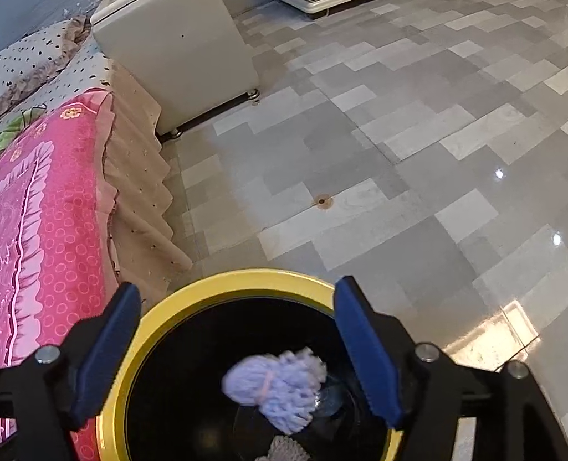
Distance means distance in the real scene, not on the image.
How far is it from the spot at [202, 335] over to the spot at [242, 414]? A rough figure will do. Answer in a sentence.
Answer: The spot at [202, 335] and the spot at [242, 414] sit about 185 mm from each other.
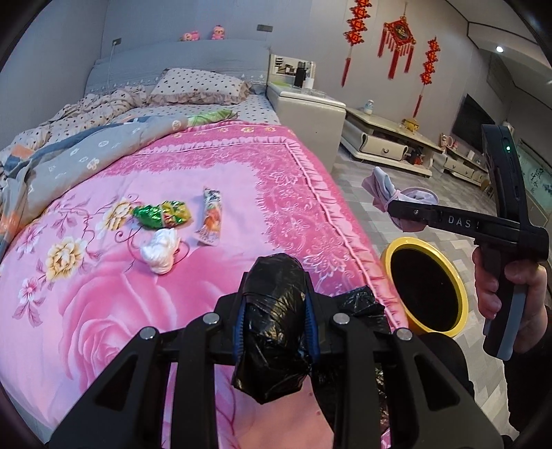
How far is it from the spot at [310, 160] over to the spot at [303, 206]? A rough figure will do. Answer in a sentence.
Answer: The spot at [310, 160] and the spot at [303, 206] sit about 230 mm from each other.
